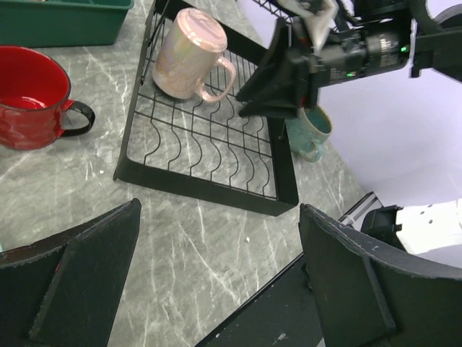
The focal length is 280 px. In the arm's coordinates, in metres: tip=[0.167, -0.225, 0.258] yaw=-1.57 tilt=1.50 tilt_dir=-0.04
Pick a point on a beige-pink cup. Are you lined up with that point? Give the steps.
Beige-pink cup: at (191, 54)
Where the gripper would land if lowered straight down: (106, 292)
Offset right in the image ≈ 0.014 m
Offset up in the image ≈ 0.324 m
Image right, in the arm's axes = (cos(yaw), sin(yaw)) = (cos(-1.57), sin(-1.57)) = (0.001, -1.000)
Image up, in the arm's axes = (-sin(yaw), cos(yaw)) = (1.000, 0.001)
Move = offset right × image right + offset up × image up = 0.014 × (0.001, -1.000) + 0.324 × (1.000, 0.001) = (0.324, -0.014) m
Target = tip + move = (0.167, -0.225) + (0.324, -0.014) = (0.491, -0.239) m
Distance to move = √(0.324² + (-0.014)²) = 0.324 m
Lined up (within 0.02 m)? 0.324 ≥ 0.02, so no
